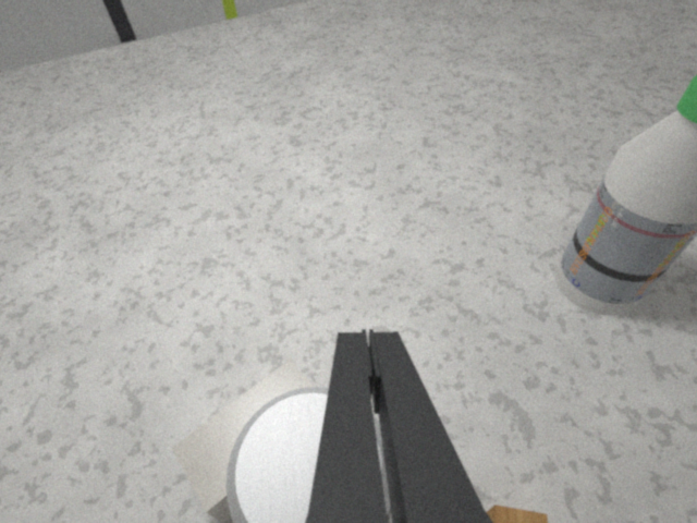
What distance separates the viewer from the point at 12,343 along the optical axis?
1.036ft

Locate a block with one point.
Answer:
(221, 435)

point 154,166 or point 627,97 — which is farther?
point 627,97

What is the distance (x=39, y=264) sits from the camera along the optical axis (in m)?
0.368

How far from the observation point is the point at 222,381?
0.289 meters

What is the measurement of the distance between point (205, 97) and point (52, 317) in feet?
1.111

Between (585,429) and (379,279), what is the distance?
0.548ft

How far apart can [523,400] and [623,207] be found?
0.429 ft

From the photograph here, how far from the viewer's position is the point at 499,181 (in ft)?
1.336

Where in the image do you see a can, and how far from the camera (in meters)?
(281,459), 0.129 meters

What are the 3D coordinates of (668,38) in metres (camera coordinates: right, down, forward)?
(0.419, -0.293, 0.569)

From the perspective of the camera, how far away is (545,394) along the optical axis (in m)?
0.274

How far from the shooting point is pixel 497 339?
11.85 inches

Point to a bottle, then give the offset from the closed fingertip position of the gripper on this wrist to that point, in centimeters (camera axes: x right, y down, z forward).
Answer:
[658, 195], offset (16.0, -5.9, 11.4)

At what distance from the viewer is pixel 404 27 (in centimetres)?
64.0

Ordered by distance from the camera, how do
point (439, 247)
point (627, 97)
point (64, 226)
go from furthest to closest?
point (627, 97), point (64, 226), point (439, 247)

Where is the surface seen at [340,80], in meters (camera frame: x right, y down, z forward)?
(-0.012, -0.237, 0.550)

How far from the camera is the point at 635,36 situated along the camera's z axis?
578 millimetres

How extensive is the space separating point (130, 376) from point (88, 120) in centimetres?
38.8

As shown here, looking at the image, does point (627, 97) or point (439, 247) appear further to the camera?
point (627, 97)
